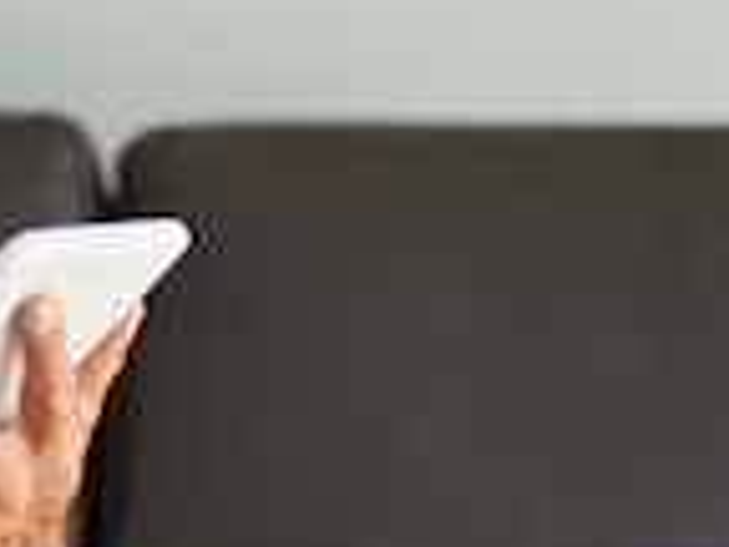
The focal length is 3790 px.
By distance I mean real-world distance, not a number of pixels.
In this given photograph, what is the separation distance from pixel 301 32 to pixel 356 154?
1.17ft

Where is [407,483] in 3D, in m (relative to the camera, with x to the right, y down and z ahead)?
(0.02, 0.12, 2.23)

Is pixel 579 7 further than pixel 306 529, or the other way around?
pixel 579 7

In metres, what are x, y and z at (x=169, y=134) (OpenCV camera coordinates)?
(-0.12, -0.08, 2.31)

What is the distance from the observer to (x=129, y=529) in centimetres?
222

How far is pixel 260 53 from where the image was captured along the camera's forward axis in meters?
2.65

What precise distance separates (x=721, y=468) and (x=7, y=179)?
453 millimetres

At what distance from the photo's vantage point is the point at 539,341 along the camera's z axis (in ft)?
7.41

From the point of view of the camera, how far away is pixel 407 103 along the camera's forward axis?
2.67 m

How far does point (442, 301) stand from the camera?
2.27m

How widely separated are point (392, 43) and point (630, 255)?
0.43 meters

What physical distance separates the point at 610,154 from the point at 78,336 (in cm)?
103

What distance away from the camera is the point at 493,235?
2.28 metres

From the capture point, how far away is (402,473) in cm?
223

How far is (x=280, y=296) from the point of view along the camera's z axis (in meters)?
2.25

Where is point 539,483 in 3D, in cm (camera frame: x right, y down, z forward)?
(10, 12, 223)

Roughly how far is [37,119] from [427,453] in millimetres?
322

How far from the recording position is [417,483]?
2226 millimetres

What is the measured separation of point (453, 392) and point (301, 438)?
9 centimetres
